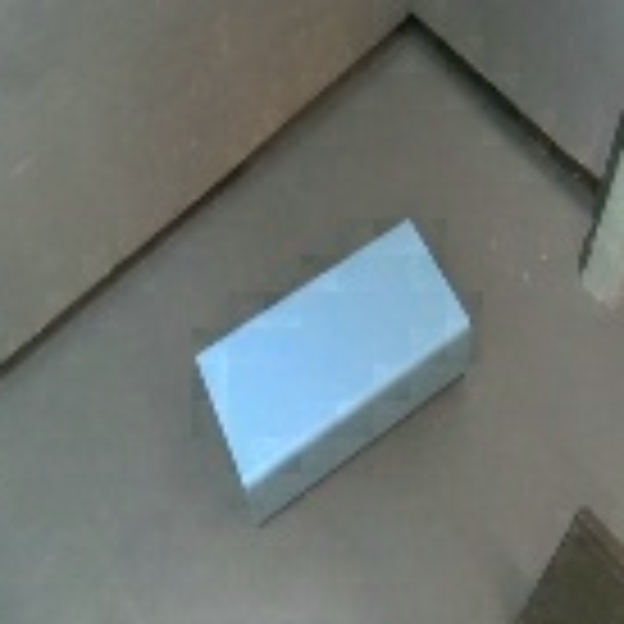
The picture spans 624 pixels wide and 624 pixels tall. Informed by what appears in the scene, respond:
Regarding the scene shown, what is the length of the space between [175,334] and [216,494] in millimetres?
62

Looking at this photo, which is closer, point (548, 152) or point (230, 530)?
point (230, 530)

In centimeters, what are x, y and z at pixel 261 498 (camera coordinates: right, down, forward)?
(-1.8, 5.2, 27.9)

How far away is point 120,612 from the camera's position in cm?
28.6

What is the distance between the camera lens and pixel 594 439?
0.963ft

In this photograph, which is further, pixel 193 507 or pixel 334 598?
pixel 193 507

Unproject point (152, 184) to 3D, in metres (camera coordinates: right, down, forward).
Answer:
(-0.074, -0.046, 0.345)

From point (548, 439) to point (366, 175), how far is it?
0.440 feet

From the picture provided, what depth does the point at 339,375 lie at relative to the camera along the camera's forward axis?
0.282 metres

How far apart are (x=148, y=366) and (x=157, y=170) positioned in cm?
7.0

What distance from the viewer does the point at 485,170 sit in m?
0.356

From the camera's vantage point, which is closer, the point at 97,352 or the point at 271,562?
the point at 271,562

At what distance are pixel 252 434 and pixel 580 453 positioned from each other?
135 millimetres

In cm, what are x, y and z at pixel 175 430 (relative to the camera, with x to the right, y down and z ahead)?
(-5.7, 3.7, 31.5)

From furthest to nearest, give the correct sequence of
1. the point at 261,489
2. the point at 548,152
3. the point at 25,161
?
1. the point at 548,152
2. the point at 25,161
3. the point at 261,489

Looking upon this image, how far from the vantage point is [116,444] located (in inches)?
12.39

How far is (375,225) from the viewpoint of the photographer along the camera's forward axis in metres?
0.348

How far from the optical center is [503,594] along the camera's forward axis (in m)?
0.273

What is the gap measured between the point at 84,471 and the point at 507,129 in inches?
9.31

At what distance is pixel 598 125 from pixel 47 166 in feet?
0.844

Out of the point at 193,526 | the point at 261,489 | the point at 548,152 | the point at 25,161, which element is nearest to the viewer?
the point at 261,489

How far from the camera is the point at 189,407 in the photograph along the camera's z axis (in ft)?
1.044

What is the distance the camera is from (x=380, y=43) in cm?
39.8
